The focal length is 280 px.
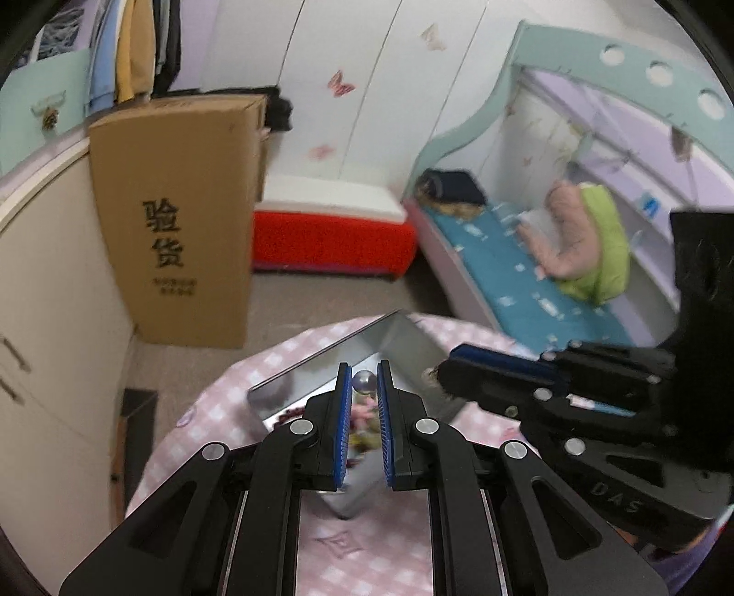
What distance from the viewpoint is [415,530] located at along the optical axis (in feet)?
0.552

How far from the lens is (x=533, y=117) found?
46.72 inches

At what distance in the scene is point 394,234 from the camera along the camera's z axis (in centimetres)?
125.3

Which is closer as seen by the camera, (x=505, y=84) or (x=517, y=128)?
(x=505, y=84)

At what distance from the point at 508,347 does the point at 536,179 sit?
180.9 centimetres

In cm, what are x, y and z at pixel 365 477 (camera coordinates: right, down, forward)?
(0.2, 13.4, 19.3)

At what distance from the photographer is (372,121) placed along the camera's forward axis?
1.154 m

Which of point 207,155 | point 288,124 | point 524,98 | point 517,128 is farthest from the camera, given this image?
point 517,128

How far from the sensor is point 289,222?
1.076m

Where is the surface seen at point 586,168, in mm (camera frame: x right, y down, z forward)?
(1556, -956, 1333)

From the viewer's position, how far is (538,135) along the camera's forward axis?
1285 mm

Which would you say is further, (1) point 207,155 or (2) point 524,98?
(2) point 524,98

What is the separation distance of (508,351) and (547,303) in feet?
3.102

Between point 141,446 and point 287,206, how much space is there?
1.064m

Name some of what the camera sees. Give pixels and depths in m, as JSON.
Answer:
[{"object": "bed", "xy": [514, 271], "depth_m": 1.129}, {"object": "pearl earring", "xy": [365, 382], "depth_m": 0.126}, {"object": "open metal tin", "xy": [404, 342], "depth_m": 0.247}]

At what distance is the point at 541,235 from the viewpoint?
50.23 inches

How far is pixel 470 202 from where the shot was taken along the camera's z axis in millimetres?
1294

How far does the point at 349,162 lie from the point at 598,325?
1539mm
